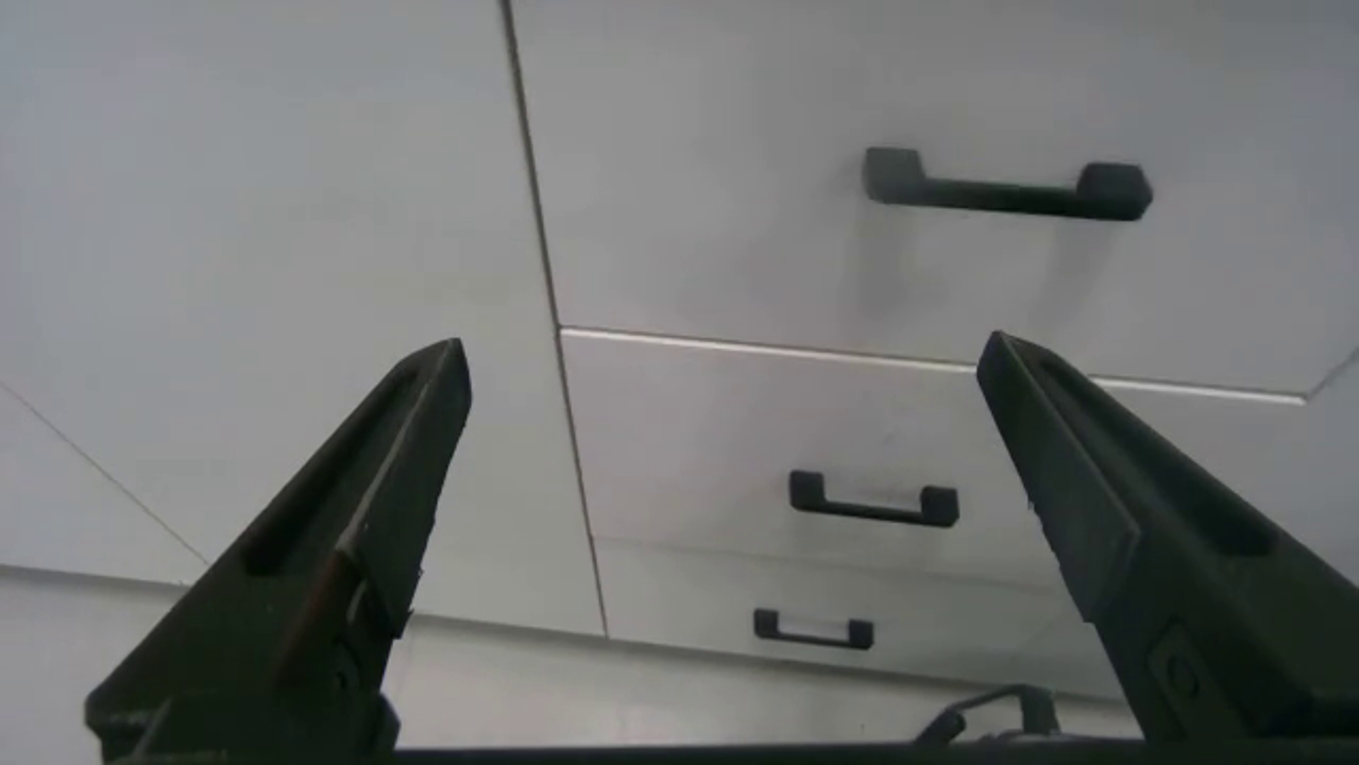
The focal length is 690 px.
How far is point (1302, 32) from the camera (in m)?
0.20
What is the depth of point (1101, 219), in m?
0.26
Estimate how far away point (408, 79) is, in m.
0.24
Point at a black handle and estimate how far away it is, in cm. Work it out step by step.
Pixel: (1111, 198)
Endpoints: (862, 174), (1152, 195)
Size in pixels = √((1152 - 862)² + (195 - 174)²) = 291 px
True size ≈ 10.3 cm
Depth = focal length × true size / size in pixels = 690 × 10.3 / 291 = 24.4 cm
